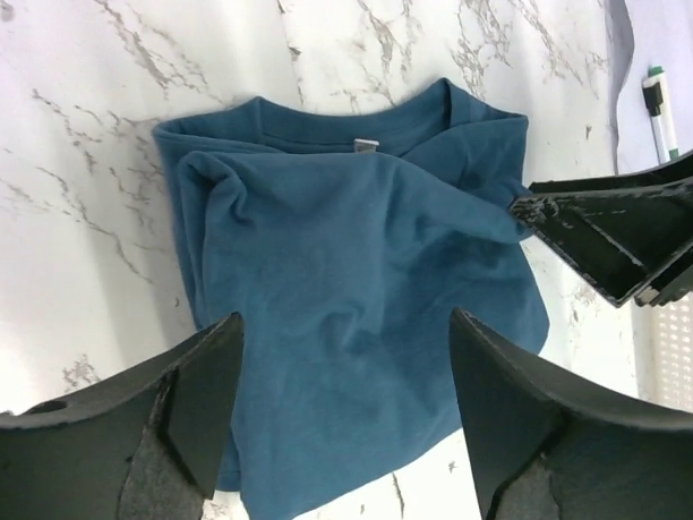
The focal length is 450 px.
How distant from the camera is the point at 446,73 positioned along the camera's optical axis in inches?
12.34

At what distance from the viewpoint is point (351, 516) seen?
29.3 centimetres

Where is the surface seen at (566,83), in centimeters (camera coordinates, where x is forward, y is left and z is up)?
(38.7, -19.4, 15.5)

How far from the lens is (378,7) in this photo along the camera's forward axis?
281 millimetres

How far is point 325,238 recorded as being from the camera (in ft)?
0.674

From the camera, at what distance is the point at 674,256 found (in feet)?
0.725

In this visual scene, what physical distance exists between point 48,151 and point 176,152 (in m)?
0.055

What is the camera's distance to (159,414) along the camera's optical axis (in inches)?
3.27

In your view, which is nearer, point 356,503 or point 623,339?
point 356,503

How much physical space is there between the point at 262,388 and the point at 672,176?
279 mm

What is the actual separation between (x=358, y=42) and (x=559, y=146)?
216 millimetres

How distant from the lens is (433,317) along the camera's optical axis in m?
0.269

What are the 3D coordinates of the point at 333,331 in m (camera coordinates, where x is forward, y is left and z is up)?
(0.217, 0.006, -0.035)

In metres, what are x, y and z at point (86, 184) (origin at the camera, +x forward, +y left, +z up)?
(0.203, 0.119, 0.035)

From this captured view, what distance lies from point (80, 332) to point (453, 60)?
0.946 feet

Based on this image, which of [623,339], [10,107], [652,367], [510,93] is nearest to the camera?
[10,107]

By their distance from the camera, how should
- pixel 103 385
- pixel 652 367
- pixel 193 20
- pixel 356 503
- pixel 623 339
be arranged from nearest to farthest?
1. pixel 103 385
2. pixel 193 20
3. pixel 356 503
4. pixel 623 339
5. pixel 652 367

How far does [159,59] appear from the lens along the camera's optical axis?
21.6cm

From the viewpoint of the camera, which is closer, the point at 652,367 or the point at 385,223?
the point at 385,223

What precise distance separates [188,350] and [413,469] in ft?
0.869

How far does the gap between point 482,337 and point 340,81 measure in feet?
0.672

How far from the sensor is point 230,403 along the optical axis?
13.1cm

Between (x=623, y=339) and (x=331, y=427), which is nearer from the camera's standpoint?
(x=331, y=427)
